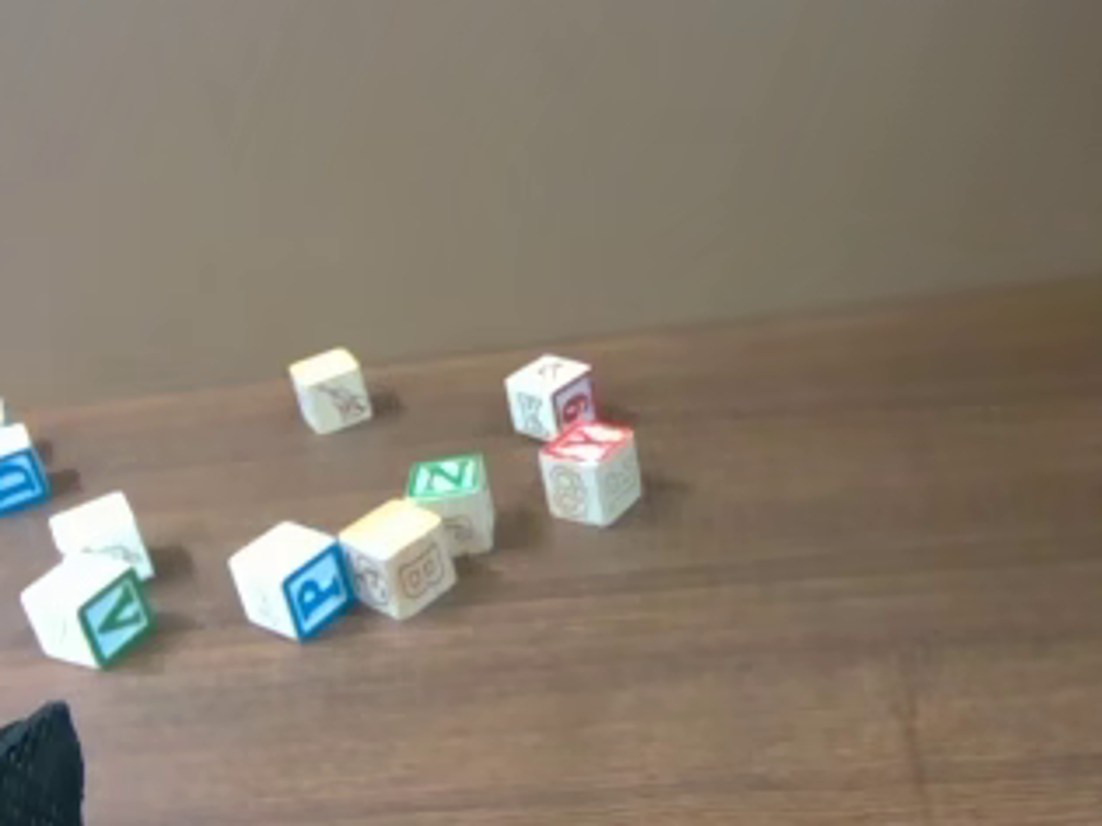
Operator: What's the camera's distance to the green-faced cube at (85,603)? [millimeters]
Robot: 419 mm
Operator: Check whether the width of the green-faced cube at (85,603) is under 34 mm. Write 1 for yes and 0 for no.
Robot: 0
